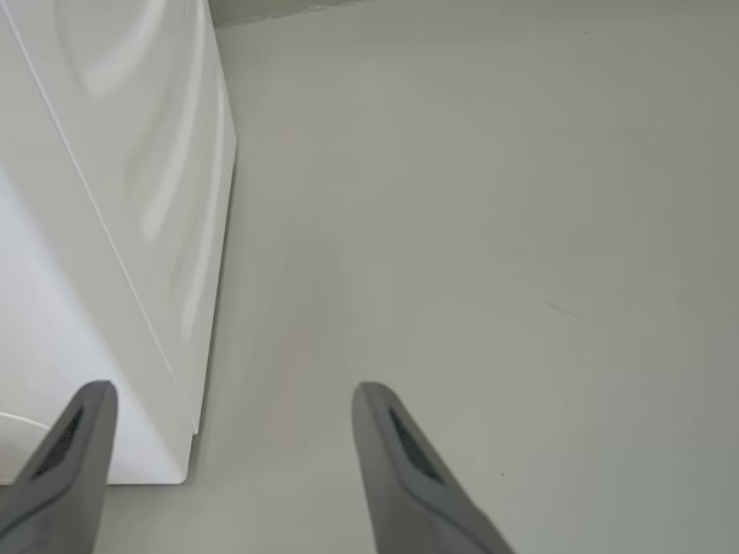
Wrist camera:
depth reading for point <293, 264>: 53 cm.
distance from camera to point <400, 368>: 46 cm.
depth reading for point <275, 134>: 67 cm.
point <150, 517> depth value: 37 cm.
d(point <150, 517>, point <293, 264>): 25 cm.
farther from viewpoint point <144, 358> vs point <481, 341>: Point <481, 341>.
